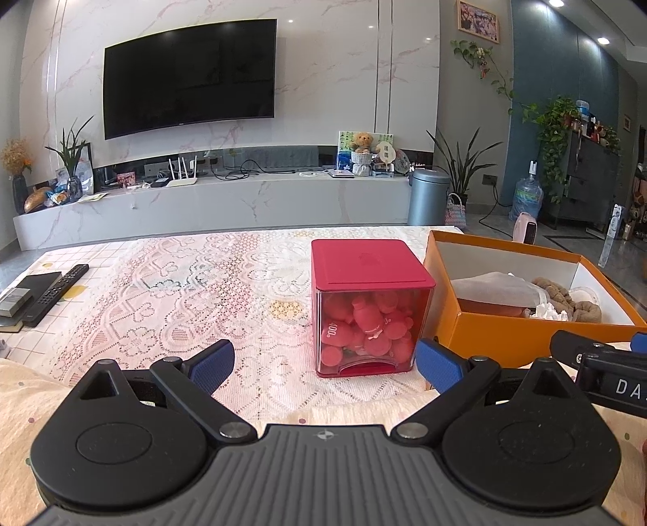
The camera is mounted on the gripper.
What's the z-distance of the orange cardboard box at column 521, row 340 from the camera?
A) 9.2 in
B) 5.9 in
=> A)
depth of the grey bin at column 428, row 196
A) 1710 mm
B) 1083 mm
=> A)
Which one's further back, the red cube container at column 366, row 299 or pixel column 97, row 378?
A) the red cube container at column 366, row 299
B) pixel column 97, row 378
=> A)
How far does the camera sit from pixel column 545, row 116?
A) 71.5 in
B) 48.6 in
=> A)
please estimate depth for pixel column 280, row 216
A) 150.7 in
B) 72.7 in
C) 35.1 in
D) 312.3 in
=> B)
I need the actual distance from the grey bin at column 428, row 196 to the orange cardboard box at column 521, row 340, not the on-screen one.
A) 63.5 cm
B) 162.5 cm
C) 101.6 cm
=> B)
